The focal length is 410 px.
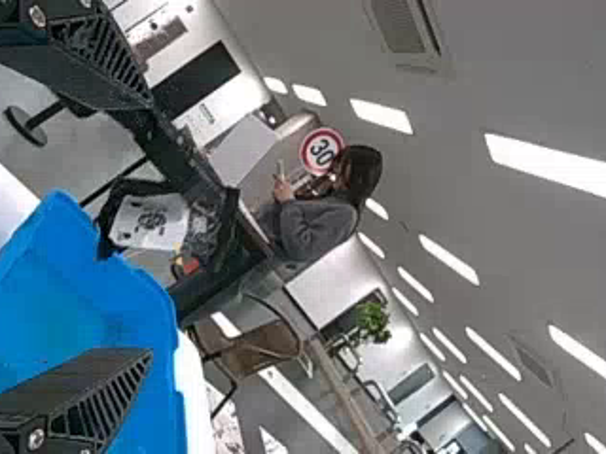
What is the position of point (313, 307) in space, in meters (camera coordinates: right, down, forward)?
(0.182, 1.421, 7.273)

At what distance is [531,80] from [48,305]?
2.80m

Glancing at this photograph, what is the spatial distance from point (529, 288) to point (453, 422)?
13.547 ft

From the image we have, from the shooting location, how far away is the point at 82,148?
3.89m

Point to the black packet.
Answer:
(150,224)

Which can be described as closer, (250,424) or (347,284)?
(250,424)

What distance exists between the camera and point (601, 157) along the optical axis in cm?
230.4

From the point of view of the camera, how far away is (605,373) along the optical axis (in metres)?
3.56

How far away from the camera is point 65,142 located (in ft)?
11.79

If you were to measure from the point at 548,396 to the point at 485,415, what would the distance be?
2.26m

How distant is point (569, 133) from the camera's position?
2.47 meters

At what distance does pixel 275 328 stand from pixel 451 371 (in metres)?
5.98

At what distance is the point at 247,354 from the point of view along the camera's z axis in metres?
1.94

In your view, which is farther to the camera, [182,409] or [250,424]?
[250,424]

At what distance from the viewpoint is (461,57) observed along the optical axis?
289.7 centimetres

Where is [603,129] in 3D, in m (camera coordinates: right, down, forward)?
(1.656, -0.539, 2.247)

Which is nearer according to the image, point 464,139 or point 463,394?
point 464,139

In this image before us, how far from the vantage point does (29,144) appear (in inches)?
111.87
